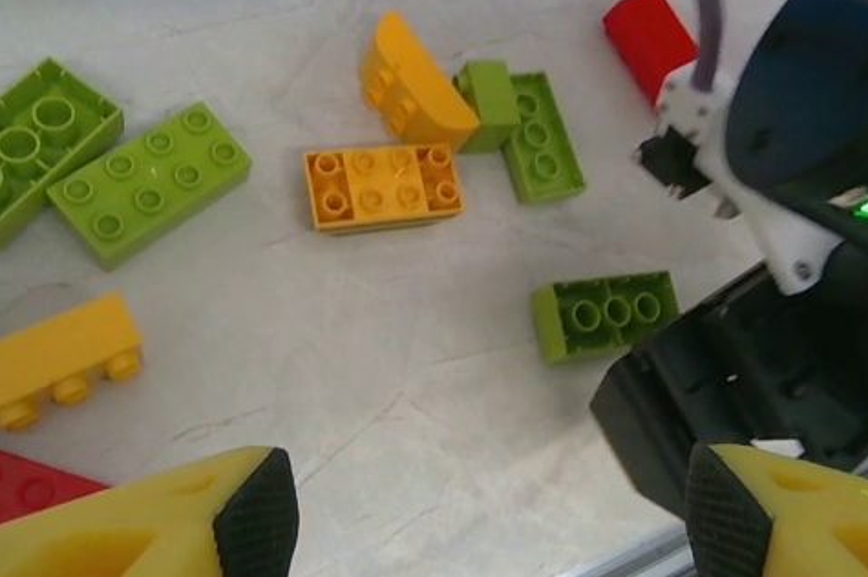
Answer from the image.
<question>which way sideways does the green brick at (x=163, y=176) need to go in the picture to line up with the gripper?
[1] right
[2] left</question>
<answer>[1]</answer>
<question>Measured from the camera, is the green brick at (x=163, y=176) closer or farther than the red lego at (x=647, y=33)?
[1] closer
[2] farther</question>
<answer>[1]</answer>
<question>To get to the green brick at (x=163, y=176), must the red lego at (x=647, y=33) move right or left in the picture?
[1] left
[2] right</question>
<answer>[1]</answer>
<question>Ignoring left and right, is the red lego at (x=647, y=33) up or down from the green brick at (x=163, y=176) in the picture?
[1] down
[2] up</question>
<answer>[2]</answer>
